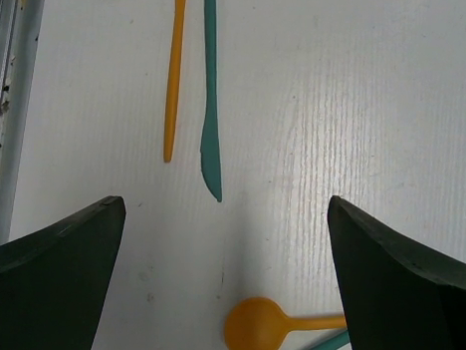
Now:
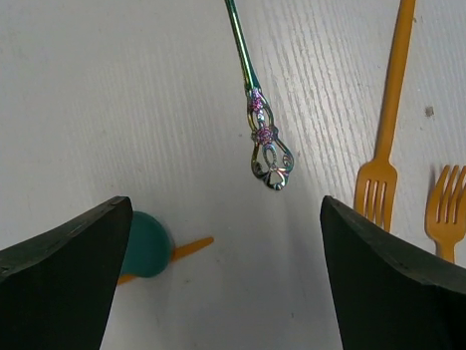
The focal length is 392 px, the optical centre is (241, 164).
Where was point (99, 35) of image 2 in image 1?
[419, 102]
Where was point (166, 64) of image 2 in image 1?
out of view
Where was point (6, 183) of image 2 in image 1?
[299, 201]
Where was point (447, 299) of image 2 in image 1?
on the gripper
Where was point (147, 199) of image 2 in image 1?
hidden
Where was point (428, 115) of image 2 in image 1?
out of view
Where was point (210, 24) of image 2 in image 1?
out of view
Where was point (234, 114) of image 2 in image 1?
out of view
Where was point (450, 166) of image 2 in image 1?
out of view
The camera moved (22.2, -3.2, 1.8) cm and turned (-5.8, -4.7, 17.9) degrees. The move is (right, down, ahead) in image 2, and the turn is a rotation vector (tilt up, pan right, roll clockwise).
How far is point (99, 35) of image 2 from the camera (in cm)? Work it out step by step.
Same point in image 1: (419, 102)
Lens distortion: small
Corrected for the turn = (419, 102) rotated by (5.8, 4.7, -17.9) degrees = (428, -3)
Shift in x = 428 − 99 = 329 px
Pixels from centre = 428 − 241 = 187 px
Depth = (focal length × move right − pixels from centre × move ahead) ÷ shift = (392 × 22.2 − 187 × 1.8) ÷ 329 = (8702.4 − 336.6) ÷ 329 = 8365.8 ÷ 329 = 25.4 cm
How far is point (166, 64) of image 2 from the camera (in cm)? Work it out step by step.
Same point in image 1: out of view, so can't triangulate
Depth by eye ≈ 24.7 cm
